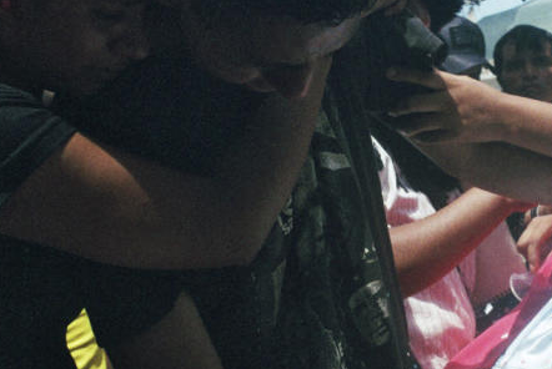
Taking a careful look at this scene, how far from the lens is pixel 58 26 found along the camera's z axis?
4.98 feet

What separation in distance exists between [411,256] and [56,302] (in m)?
0.70

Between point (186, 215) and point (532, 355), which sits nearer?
point (186, 215)

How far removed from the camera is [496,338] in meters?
1.83

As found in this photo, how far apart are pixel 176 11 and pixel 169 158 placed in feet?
0.64

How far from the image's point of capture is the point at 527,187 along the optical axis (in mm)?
1867

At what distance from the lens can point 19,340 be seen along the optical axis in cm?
152

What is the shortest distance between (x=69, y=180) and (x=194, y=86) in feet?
0.72

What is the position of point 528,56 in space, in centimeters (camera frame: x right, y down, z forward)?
(131, -66, 567)

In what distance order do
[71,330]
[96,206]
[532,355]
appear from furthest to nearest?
[71,330] → [532,355] → [96,206]

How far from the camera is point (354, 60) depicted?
5.28ft

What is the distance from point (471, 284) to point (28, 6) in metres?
1.36

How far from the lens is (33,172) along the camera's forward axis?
1.38 m

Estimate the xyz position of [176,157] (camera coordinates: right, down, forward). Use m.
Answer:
(-0.13, -0.04, 1.50)

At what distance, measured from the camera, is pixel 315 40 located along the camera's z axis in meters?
1.35

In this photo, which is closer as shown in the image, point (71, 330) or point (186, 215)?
point (186, 215)

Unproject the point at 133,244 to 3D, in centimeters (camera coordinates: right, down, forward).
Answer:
(-18, 7, 142)

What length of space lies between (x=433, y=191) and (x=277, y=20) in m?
1.12

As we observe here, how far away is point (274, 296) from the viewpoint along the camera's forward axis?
1.54 metres

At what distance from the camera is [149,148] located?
58.8 inches

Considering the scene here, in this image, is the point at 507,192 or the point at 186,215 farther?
the point at 507,192

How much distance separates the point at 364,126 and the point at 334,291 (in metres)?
0.27

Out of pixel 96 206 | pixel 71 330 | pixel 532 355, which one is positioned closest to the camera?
pixel 96 206
